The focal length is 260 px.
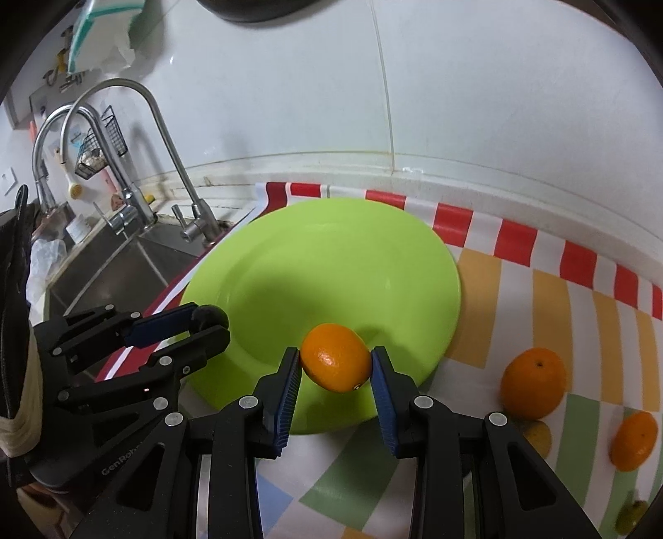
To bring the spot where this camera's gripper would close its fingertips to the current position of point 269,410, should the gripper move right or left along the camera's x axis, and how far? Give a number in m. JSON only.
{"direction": "left", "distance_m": 0.022}

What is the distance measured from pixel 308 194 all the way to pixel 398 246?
0.134 meters

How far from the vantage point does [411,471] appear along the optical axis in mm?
103

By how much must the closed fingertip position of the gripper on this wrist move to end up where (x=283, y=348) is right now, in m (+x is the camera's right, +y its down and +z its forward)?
(-0.035, 0.005, 0.035)

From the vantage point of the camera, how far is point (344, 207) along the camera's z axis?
0.795 ft

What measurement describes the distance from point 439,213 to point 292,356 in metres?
0.186

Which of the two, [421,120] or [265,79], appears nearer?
[421,120]

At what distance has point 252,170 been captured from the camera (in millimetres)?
311

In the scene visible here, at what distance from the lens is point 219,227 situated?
0.313m

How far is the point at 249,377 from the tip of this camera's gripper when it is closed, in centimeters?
6.1

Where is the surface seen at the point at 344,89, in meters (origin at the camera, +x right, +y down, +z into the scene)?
(0.008, -0.184, 0.189)

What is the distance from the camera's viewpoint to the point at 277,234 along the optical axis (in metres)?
0.241

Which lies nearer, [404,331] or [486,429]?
[486,429]

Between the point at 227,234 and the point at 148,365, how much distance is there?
222 millimetres

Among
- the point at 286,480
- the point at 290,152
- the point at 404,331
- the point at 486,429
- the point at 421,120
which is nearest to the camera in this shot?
the point at 486,429

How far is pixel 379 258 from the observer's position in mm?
201

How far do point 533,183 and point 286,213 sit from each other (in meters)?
0.246

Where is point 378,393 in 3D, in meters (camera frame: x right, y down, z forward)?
(0.017, 0.043, 0.095)

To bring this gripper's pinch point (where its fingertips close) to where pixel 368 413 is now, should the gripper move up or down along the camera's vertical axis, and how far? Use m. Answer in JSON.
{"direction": "down", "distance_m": 0.026}

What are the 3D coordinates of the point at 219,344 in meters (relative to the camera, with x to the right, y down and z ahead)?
(-0.069, 0.035, 0.139)

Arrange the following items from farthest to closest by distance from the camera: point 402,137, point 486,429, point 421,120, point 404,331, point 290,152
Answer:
point 290,152
point 402,137
point 421,120
point 404,331
point 486,429

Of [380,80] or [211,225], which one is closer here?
[380,80]

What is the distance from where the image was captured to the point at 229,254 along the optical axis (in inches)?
8.97

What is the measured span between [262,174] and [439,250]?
0.242 m

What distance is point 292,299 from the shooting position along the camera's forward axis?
19.3 centimetres

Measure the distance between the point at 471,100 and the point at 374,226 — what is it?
14.5 cm

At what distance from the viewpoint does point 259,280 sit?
0.211m
